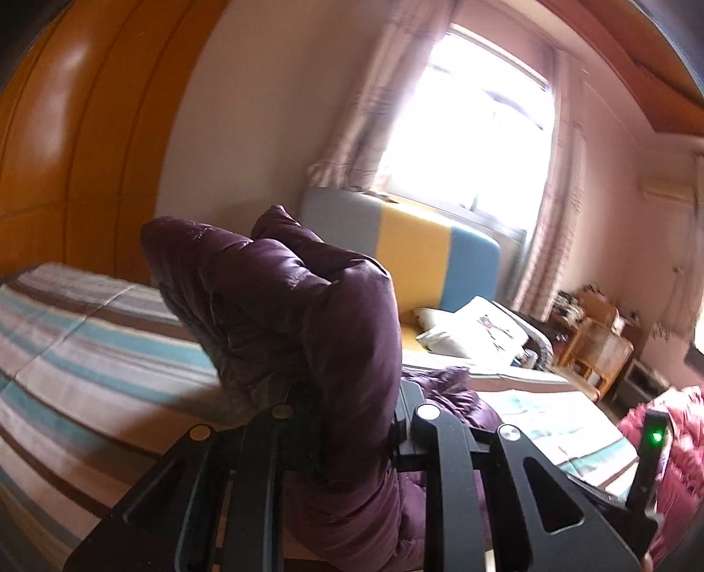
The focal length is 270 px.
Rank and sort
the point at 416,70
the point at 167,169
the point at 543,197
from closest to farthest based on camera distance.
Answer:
the point at 416,70
the point at 167,169
the point at 543,197

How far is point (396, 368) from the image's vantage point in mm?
83

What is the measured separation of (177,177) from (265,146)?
1.821 ft

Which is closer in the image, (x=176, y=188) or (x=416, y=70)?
(x=416, y=70)

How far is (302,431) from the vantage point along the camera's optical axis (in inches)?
2.78

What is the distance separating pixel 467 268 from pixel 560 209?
0.883 meters

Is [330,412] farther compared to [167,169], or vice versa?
[167,169]

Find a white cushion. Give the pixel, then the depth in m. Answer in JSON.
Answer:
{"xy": [475, 330], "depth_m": 0.909}

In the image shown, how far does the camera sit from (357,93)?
1.055m

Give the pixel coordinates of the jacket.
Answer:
(303, 308)

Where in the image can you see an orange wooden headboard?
(79, 145)

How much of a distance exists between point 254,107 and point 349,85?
1.758 feet

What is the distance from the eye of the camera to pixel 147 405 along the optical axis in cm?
22.0

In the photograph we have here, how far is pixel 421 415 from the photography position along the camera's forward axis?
74 millimetres

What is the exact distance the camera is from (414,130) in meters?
1.367

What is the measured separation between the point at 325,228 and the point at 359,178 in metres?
0.337

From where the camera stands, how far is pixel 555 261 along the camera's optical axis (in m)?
1.389

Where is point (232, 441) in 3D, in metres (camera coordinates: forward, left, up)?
(0.067, 0.036, -0.044)

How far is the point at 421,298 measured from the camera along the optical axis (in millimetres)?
1262

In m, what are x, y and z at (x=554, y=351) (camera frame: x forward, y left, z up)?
(1.474, -1.411, -0.397)
